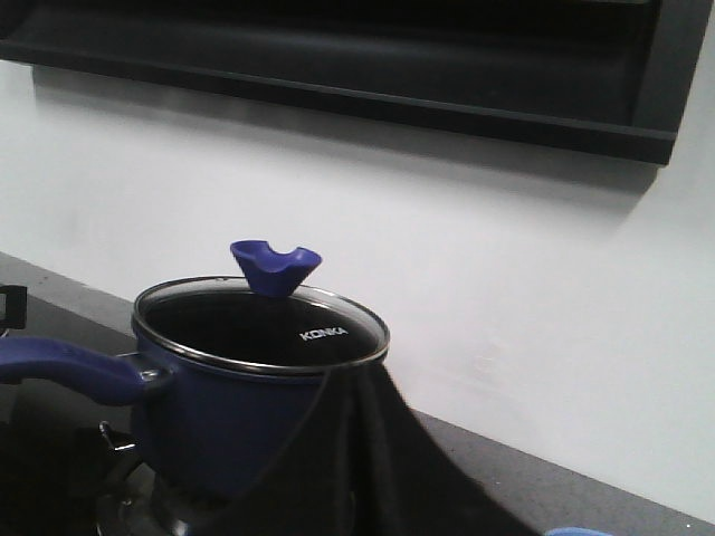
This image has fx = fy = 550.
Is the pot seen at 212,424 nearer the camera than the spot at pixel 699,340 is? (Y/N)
Y

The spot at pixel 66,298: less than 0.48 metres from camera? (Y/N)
N

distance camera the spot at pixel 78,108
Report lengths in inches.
31.3

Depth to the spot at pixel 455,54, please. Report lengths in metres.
0.526

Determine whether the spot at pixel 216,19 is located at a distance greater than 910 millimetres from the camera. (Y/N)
N

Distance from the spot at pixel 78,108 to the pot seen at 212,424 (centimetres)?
66.1

